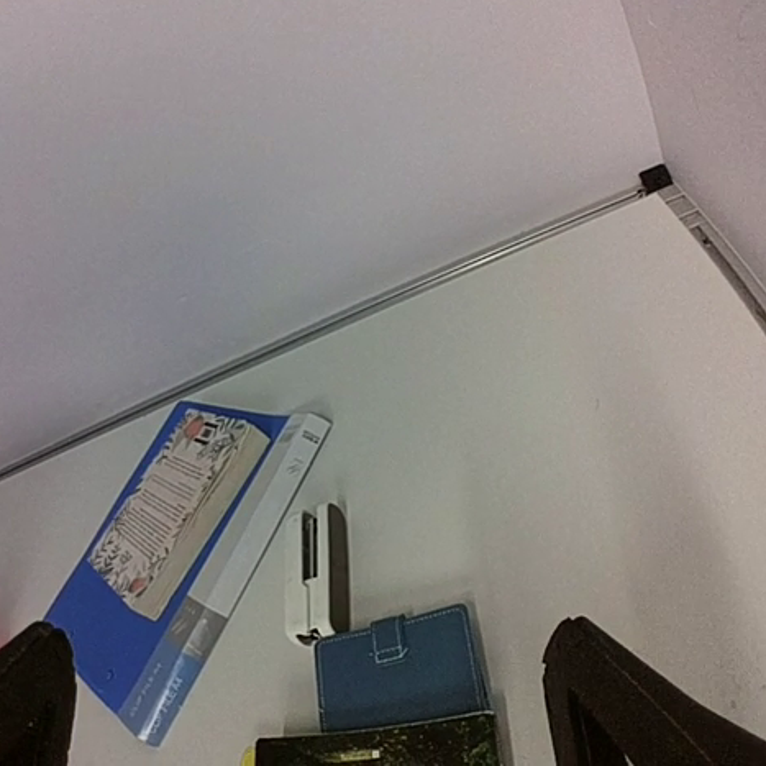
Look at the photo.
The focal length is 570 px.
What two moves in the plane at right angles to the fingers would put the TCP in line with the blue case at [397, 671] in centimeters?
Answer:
right 5 centimeters / down 21 centimeters
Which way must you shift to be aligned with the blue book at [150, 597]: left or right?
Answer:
left
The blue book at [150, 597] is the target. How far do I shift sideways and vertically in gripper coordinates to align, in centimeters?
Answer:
left 14 centimeters / down 29 centimeters
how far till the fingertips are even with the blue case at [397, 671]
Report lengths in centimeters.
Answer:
about 13 centimeters
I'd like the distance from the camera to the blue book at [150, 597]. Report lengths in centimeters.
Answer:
about 45 centimeters
